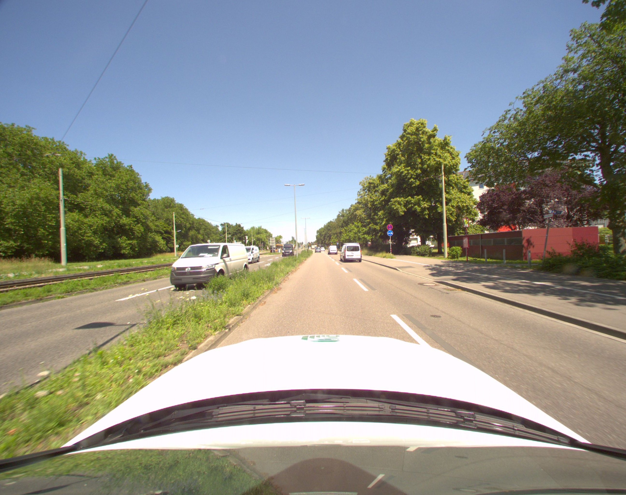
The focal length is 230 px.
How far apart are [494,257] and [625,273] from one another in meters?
13.1

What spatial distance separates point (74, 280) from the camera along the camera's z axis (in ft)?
34.0

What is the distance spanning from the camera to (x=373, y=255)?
3132 centimetres

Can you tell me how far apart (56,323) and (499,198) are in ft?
144

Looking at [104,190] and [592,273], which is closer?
[592,273]

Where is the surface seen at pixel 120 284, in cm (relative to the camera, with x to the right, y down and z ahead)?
(-1009, 195, 1200)

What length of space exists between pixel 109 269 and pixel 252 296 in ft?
72.5

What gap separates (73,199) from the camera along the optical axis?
38874 mm

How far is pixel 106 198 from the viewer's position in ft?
150

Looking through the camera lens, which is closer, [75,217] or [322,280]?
[322,280]

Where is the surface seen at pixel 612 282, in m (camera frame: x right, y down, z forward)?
(9.09, 1.12, 7.23)

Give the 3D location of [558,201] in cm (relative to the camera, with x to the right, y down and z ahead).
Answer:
(2670, -487, 2598)

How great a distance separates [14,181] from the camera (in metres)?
32.9

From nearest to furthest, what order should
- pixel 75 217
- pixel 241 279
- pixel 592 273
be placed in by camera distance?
1. pixel 241 279
2. pixel 592 273
3. pixel 75 217

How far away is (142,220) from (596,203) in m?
64.0

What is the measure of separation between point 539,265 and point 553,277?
8.76 ft

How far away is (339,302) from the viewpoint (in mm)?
6253

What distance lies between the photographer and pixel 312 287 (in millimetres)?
8696

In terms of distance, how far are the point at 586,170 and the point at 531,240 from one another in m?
8.06

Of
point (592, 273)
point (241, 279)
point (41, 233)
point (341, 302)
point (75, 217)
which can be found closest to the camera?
point (341, 302)

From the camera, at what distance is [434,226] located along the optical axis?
2999cm

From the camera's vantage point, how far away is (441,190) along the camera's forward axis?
27.1 m

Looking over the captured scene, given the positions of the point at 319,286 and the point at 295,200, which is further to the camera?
the point at 295,200
